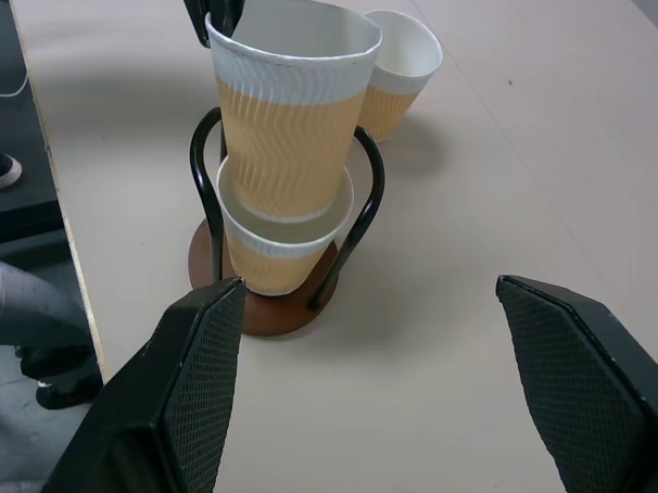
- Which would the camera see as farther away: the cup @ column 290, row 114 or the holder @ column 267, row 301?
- the holder
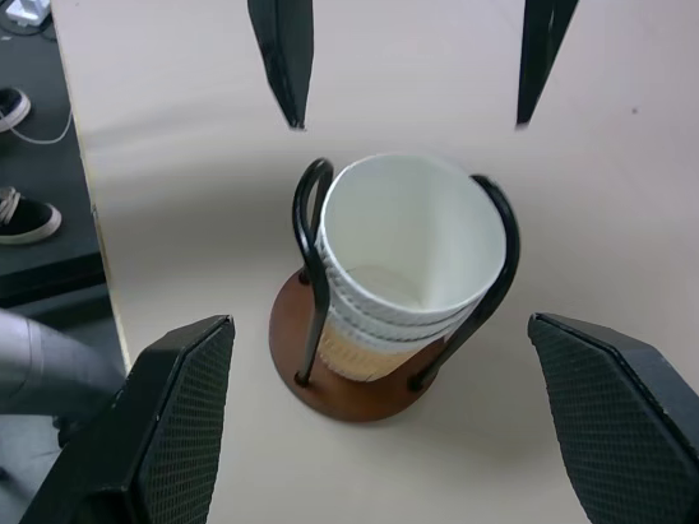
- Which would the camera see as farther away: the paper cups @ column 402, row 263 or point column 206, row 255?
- point column 206, row 255
